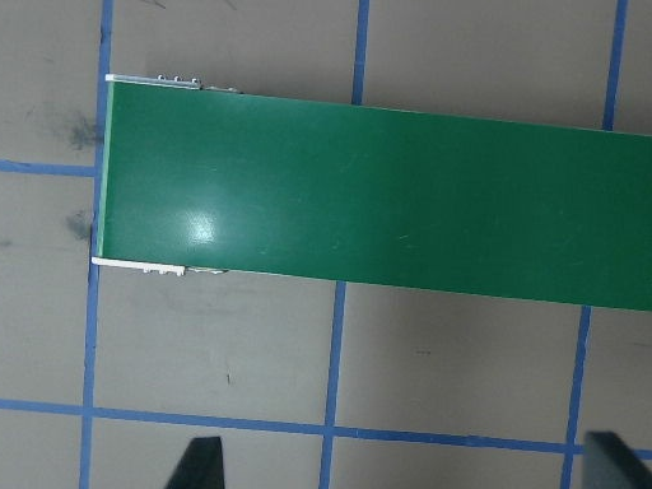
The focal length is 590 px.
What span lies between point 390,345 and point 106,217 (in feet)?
0.939

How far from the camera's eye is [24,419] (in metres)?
0.605

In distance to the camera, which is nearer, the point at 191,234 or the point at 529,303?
the point at 191,234

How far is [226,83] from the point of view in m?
0.563

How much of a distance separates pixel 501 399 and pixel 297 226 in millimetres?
271

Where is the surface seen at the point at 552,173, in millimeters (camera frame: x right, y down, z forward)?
(189, -59, 482)

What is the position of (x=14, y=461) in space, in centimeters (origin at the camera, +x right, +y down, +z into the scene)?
(-31.2, 21.8, 61.0)

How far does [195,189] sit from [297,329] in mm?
174

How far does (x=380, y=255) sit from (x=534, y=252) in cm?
13.0

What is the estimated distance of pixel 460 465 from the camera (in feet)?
1.925

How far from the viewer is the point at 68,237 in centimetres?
58.5

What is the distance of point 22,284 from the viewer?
59.2cm

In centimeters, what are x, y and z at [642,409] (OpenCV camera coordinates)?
(31.4, 16.4, 57.2)

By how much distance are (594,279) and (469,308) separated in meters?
0.125

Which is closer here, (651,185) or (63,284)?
(651,185)

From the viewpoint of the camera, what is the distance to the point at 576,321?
0.567 meters

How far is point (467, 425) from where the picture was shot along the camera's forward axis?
0.582m

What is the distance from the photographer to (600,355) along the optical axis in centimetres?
56.9

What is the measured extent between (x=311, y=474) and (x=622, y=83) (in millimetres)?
487

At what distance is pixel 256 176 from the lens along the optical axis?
49.7cm

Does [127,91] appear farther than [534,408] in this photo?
No
